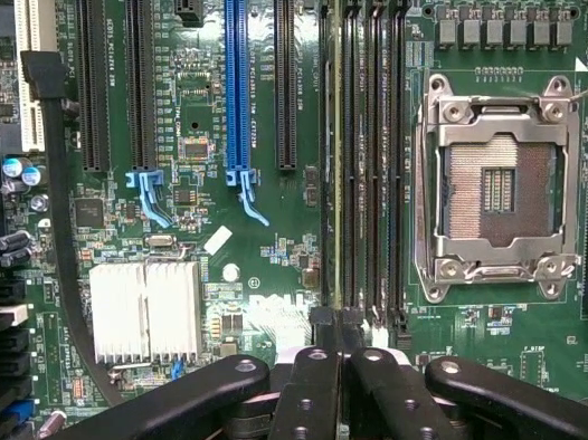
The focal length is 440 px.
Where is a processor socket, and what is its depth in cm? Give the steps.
Location: (496, 158)
Edge pixels: (495, 281), (497, 97)
Apparent span = sqrt((497 - 495)^2 + (281 - 97)^2) = 184 px
True span: about 8.3 cm
Depth = focal length * true span / apparent span = 440 * 8.3 / 184 = 19.8 cm
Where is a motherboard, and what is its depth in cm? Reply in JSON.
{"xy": [320, 112], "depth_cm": 19.4}
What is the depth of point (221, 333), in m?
0.200
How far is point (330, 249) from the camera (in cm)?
19.8
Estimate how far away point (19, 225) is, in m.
0.193
